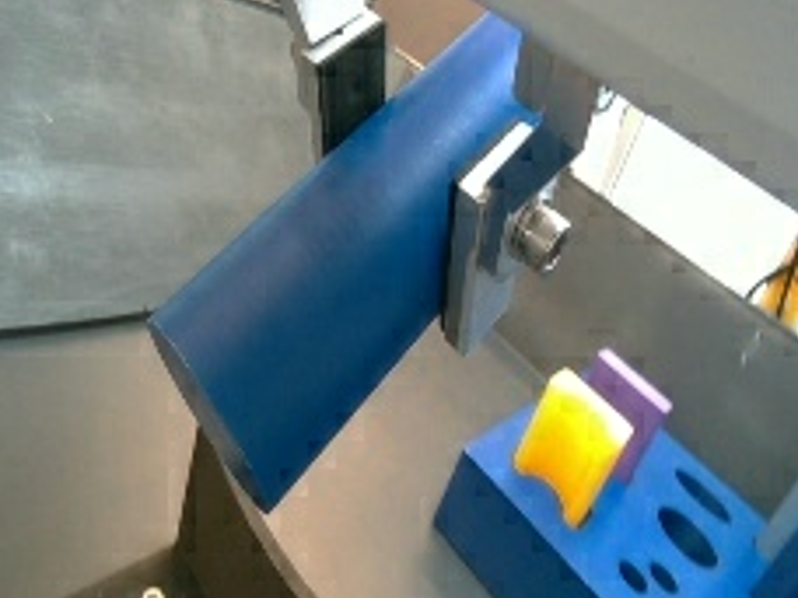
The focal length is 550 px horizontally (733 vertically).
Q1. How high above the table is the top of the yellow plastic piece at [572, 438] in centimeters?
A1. Around 10.0 cm.

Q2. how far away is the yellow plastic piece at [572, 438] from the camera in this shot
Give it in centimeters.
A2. Around 33.3 cm.

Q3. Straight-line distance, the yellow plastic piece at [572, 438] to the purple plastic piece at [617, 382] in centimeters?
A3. Around 7.1 cm.

